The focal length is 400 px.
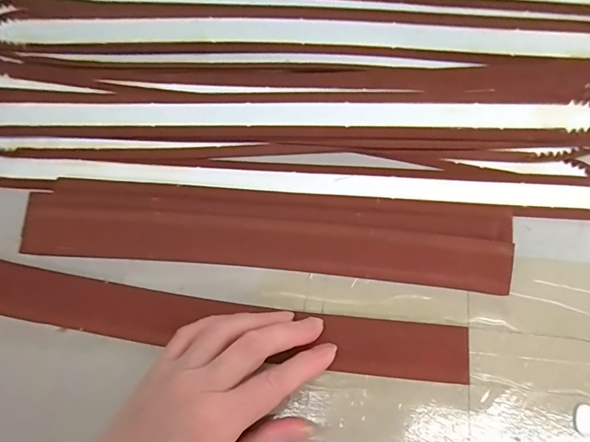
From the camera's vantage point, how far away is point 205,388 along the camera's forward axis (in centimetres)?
23.4

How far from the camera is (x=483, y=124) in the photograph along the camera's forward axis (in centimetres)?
29.3

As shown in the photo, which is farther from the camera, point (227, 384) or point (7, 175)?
point (7, 175)

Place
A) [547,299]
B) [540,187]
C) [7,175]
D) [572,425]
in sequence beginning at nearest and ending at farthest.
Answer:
1. [572,425]
2. [547,299]
3. [540,187]
4. [7,175]

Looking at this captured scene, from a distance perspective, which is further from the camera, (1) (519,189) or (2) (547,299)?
(1) (519,189)

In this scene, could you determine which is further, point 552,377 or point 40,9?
point 40,9

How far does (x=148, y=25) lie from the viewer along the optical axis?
0.393 m

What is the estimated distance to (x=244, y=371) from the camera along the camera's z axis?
9.44 inches

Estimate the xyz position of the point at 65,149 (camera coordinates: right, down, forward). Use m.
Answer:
(-0.189, -0.061, 0.373)

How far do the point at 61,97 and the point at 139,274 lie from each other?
0.566ft

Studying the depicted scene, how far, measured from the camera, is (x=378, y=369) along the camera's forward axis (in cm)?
26.1

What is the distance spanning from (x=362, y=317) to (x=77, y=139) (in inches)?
11.10

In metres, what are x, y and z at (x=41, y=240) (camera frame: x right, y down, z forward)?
(-0.185, 0.015, 0.333)

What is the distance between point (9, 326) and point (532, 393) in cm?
35.7

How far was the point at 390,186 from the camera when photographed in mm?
312

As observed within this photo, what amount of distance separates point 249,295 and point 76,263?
136mm

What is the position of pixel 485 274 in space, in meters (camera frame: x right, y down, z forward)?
(0.133, 0.037, 0.263)

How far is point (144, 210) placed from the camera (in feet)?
1.093

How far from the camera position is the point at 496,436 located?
0.232m

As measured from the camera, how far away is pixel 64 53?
0.410m

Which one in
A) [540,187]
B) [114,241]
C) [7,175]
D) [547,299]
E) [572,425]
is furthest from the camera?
[7,175]

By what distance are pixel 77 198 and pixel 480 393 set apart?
0.328m

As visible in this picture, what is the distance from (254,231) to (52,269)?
0.154 meters
